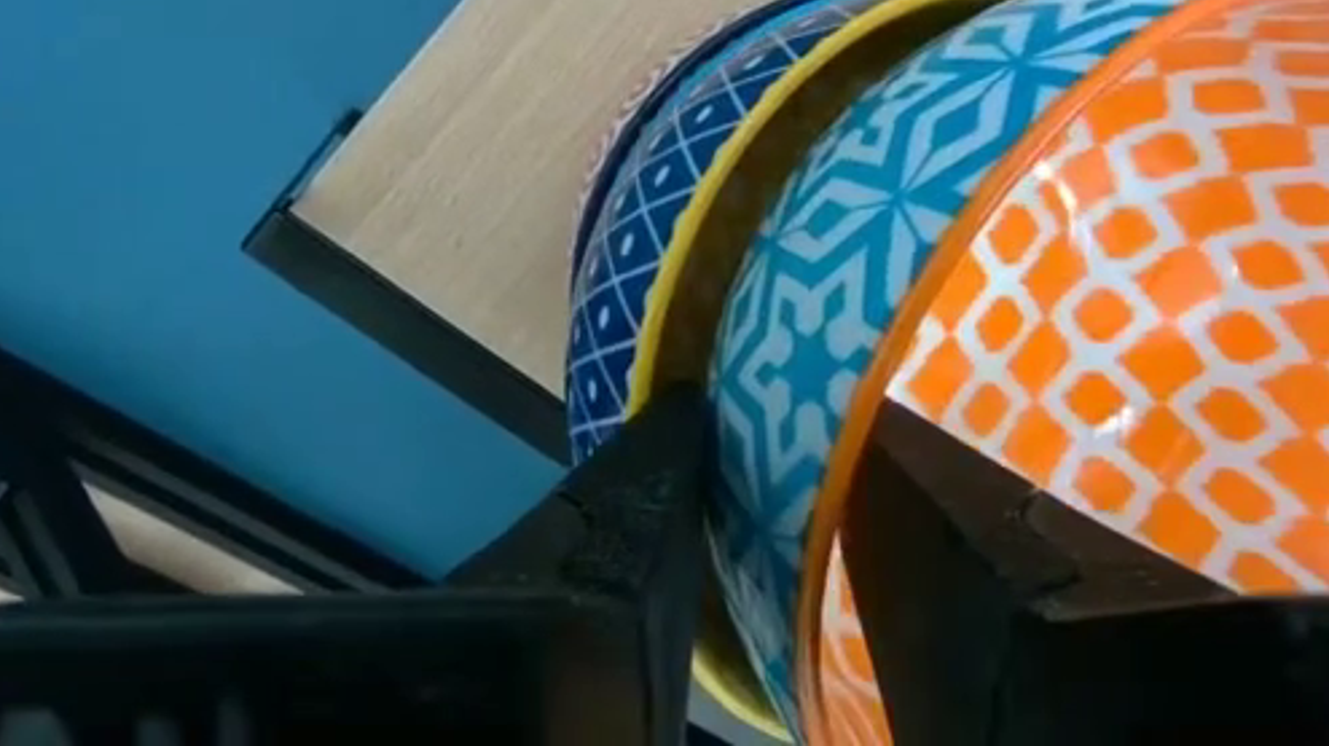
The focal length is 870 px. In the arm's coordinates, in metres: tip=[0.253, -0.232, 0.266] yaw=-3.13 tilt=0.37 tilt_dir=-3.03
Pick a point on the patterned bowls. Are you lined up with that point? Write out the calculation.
Patterned bowls: pixel (1029, 291)
Where the gripper would land: (559, 216)
Gap right in the image ≈ 0.062 m
Gap up in the image ≈ 0.003 m
Image right, in the arm's axes = (cos(yaw), sin(yaw)) = (cos(-3.13), sin(-3.13)) = (-1.000, -0.012)
Image up, in the arm's axes = (-sin(yaw), cos(yaw)) = (0.012, -1.000)
Move = gap right × image right + gap up × image up = 0.062 × (-1.000, -0.012) + 0.003 × (0.012, -1.000) = (-0.062, -0.004) m
Target = tip + move = (0.253, -0.232) + (-0.062, -0.004) = (0.191, -0.236) m
Distance to move = √((-0.062)² + (-0.004)²) = 0.062 m
Lined up (within 0.02 m)? 0.062 ≥ 0.02, so no
